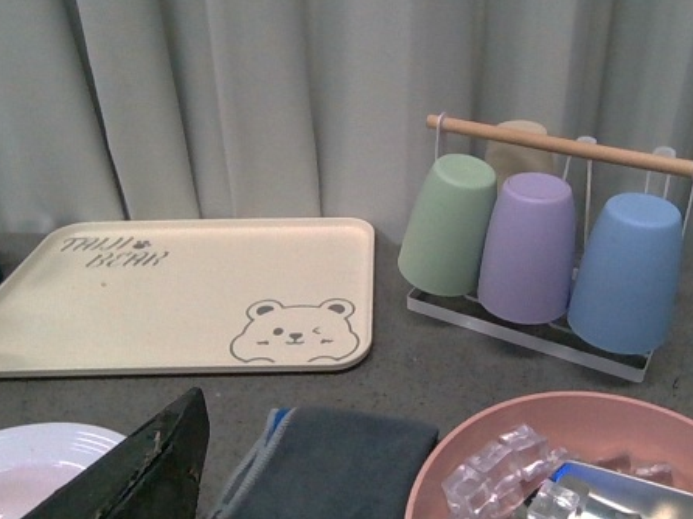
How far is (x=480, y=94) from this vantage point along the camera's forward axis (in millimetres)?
671

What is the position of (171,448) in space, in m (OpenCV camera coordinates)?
(-0.024, 0.026, 0.086)

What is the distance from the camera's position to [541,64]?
61.6cm

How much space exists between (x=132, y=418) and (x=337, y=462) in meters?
0.182

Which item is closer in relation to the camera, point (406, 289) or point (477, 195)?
point (477, 195)

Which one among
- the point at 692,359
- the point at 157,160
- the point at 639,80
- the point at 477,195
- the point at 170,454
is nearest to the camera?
the point at 170,454

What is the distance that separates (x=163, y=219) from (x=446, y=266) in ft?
1.310

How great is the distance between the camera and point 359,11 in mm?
613

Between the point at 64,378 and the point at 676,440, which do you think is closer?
the point at 676,440

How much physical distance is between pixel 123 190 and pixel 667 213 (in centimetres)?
58.6

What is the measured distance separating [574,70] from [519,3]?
0.282 ft

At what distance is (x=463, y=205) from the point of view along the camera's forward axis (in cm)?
49.3

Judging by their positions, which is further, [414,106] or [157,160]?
[157,160]

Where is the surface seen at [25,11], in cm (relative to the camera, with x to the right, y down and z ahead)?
(-31.6, -24.5, 63.8)

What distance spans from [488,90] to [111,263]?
1.511 feet

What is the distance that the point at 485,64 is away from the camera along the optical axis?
0.655 meters

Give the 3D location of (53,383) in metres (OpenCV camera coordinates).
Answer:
(-0.250, 0.106, 0.549)

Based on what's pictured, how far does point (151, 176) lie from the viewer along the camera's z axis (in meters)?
0.732

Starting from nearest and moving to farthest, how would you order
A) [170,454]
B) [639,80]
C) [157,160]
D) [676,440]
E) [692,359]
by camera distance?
[170,454] → [676,440] → [692,359] → [639,80] → [157,160]

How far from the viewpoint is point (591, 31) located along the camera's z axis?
0.612 metres

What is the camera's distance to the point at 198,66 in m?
0.674

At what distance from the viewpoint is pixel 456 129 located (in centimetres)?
57.4

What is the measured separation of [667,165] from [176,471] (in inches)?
18.97
